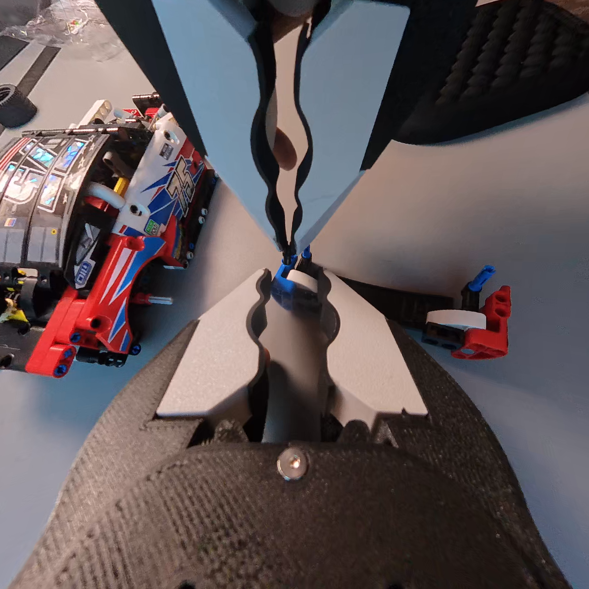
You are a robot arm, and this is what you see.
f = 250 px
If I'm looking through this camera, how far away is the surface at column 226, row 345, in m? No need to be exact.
I'd estimate 0.08 metres.

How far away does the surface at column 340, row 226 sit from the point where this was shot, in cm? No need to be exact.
Its depth is about 18 centimetres.

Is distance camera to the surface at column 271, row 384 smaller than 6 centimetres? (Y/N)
N.

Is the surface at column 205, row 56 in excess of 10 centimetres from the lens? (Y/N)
N.

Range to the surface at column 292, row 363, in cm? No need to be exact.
It's 15 centimetres away.

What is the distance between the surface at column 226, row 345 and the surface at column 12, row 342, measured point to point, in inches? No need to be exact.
My estimate is 5 inches.

